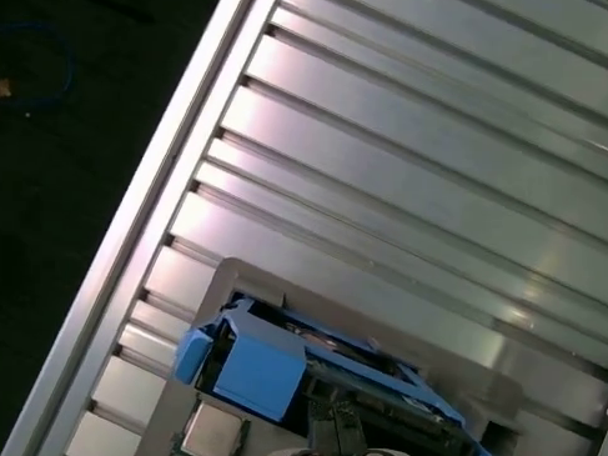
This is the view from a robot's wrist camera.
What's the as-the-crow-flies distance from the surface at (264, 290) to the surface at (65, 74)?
42.2 inches
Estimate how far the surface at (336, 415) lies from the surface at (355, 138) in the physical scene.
8.7 inches
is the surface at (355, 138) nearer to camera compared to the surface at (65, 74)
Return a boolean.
true
